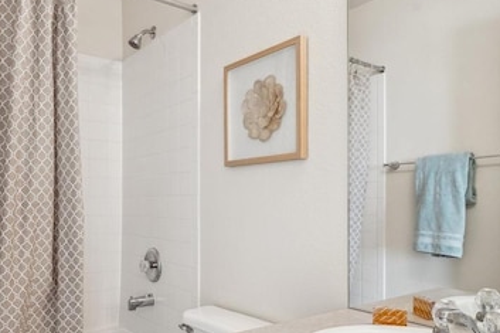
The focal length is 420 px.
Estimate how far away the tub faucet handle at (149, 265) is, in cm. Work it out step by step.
Edge pixels: (147, 249), (154, 283)
True size ≈ 17.3 cm
Size in the image = √((154 - 147)² + (283 - 249)²) = 35 px
Distance from the camera = focal length × true size / size in the image = 420 × 17.3 / 35 = 207.6 cm
